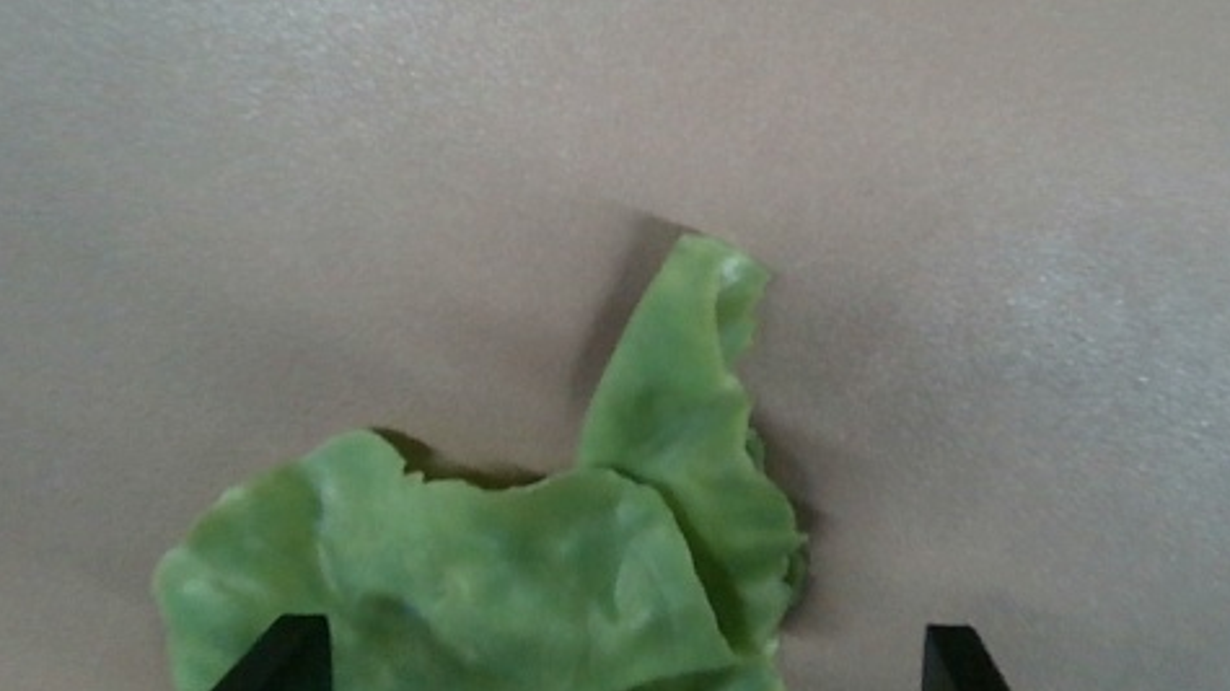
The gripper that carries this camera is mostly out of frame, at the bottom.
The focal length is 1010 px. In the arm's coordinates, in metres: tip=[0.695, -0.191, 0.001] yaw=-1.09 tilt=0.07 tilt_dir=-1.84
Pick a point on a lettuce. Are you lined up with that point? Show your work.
Lettuce: at (516, 674)
Spot straight below the gripper: (628, 672)
Offset right in the image ≈ -0.017 m
Offset up in the image ≈ 0.003 m
Image right, in the arm's axes = (cos(yaw), sin(yaw)) = (cos(-1.09), sin(-1.09)) = (0.462, -0.887)
Image up, in the arm's axes = (-sin(yaw), cos(yaw)) = (0.887, 0.462)
Move = offset right × image right + offset up × image up = -0.017 × (0.462, -0.887) + 0.003 × (0.887, 0.462) = (-0.005, 0.016) m
Goal = tip + move = (0.695, -0.191) + (-0.005, 0.016) = (0.690, -0.175) m
Distance to move = √((-0.005)² + 0.016²) = 0.017 m
Lined up (within 0.02 m)? 0.017 < 0.02, so yes
